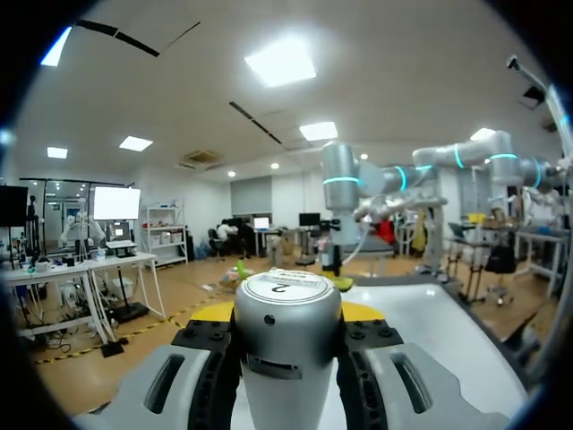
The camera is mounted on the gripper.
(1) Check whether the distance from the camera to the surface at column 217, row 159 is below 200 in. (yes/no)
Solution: yes
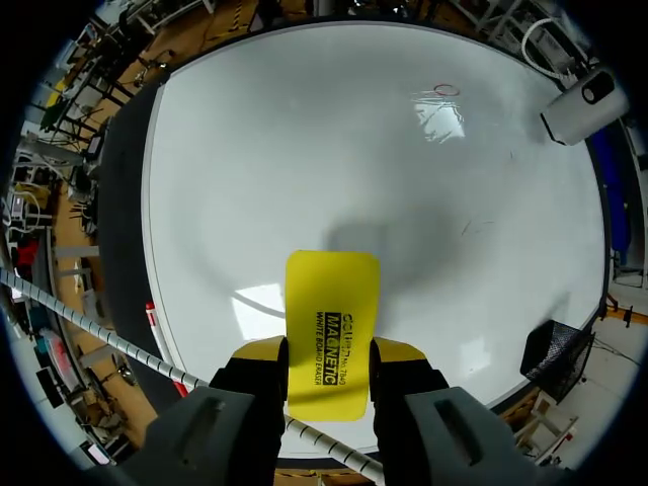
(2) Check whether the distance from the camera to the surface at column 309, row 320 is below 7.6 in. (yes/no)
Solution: yes
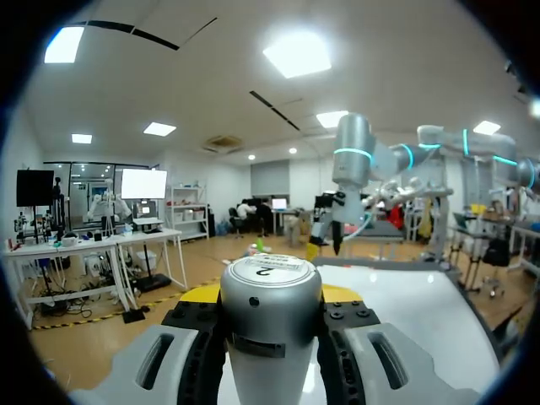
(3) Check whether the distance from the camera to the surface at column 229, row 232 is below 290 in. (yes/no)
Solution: yes
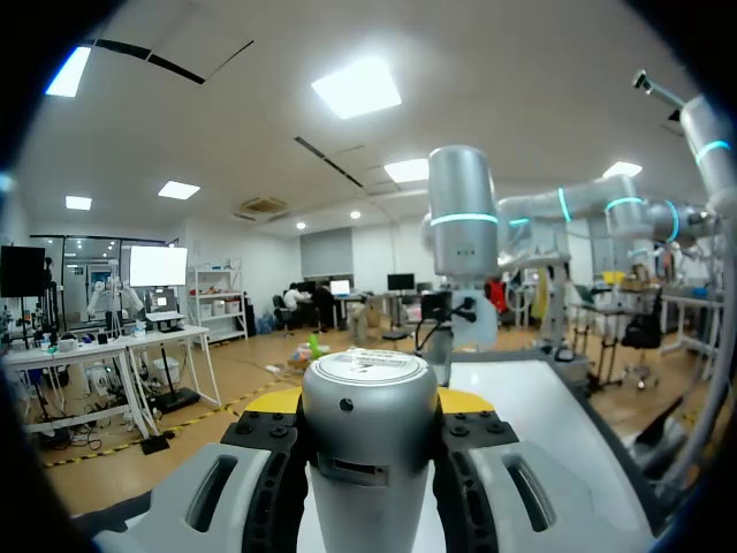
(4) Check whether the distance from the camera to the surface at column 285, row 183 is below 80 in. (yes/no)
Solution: no
